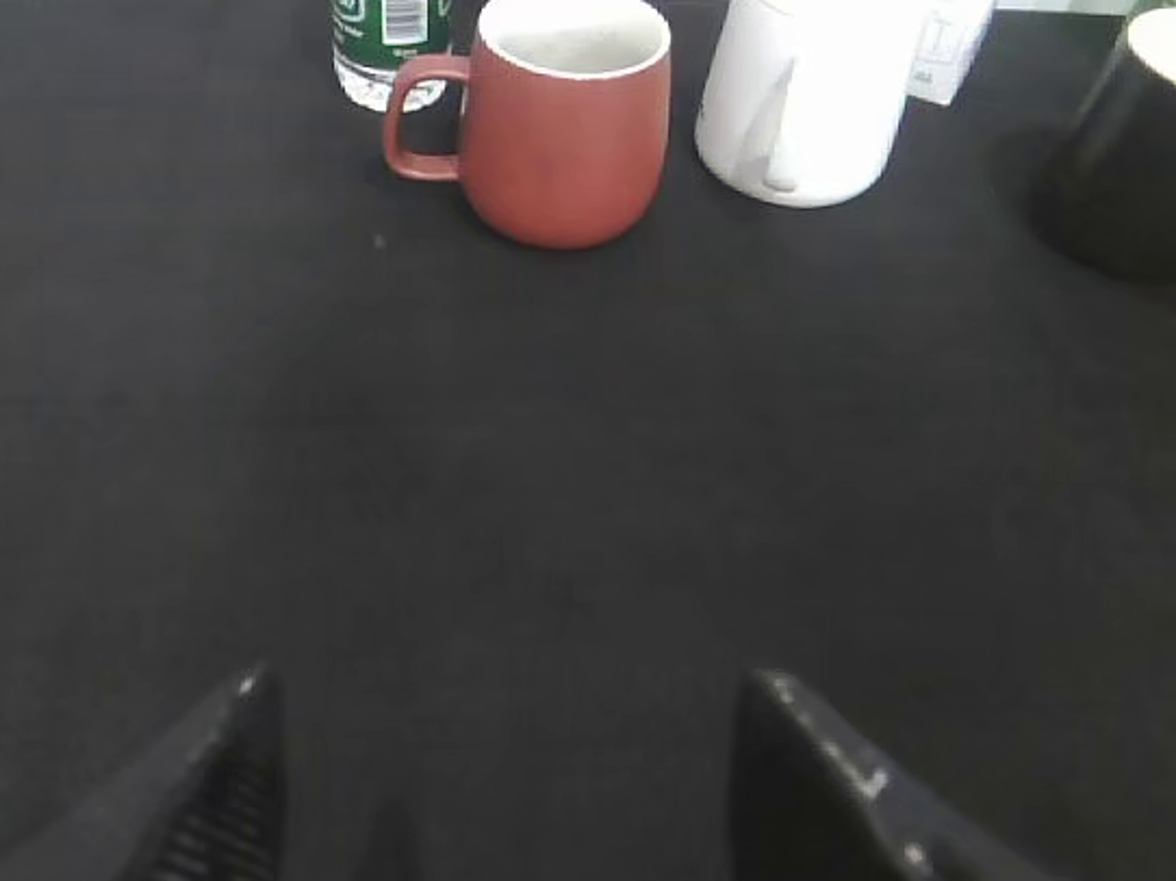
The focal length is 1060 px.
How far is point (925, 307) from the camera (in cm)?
44.6
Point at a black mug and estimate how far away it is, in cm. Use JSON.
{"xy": [1105, 192], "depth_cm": 45.6}
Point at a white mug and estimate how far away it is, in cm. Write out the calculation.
Position in the image: (816, 48)
Edges: (715, 57), (902, 102)
Size in the image = √((902 - 715)² + (102 - 57)²) = 192 px
Actual size ≈ 8.4 cm
Depth = focal length × actual size / size in the image = 1060 × 8.4 / 192 = 46.4 cm
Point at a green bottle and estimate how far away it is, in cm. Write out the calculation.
Position in the image: (387, 16)
Edges: (333, 42), (450, 42)
Size in the image = 450 - 333 = 117 px
Actual size ≈ 5.6 cm
Depth = focal length × actual size / size in the image = 1060 × 5.6 / 117 = 50.7 cm
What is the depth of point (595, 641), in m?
0.331
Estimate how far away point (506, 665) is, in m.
0.324
